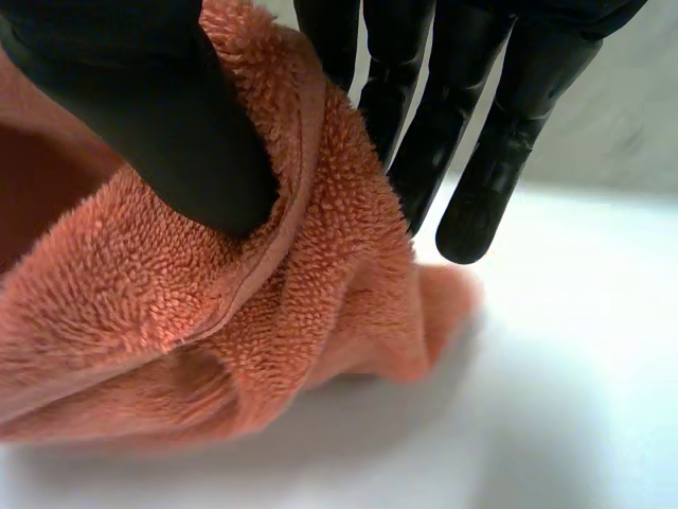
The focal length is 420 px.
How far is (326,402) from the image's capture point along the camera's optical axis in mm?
241

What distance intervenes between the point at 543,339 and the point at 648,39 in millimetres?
415

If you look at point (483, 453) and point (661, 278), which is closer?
point (483, 453)

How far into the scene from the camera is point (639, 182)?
52.8cm

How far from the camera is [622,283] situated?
1.219ft

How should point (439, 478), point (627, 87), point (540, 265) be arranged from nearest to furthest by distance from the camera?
point (439, 478)
point (540, 265)
point (627, 87)

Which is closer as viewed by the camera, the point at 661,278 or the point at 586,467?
the point at 586,467

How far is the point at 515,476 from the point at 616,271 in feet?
0.903

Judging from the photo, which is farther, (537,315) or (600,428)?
(537,315)

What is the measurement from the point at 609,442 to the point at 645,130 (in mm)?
449

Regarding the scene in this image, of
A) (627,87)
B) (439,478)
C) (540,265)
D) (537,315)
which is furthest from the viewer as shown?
(627,87)

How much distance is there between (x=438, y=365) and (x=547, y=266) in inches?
7.67

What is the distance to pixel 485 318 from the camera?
322mm

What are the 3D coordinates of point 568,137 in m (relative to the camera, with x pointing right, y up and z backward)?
(0.312, 0.153, -0.555)

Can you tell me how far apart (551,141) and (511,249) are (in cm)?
23.6

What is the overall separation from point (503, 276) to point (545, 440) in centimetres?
18.5

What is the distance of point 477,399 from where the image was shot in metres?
0.246

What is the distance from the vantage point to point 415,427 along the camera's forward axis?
227mm

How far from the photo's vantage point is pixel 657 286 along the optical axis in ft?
1.202

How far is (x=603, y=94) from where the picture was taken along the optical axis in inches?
20.41

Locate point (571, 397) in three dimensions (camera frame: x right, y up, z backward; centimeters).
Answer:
(14.1, -8.7, -24.6)

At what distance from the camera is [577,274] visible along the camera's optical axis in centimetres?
38.7

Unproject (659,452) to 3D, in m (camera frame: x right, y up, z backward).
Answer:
(0.165, -0.102, -0.211)
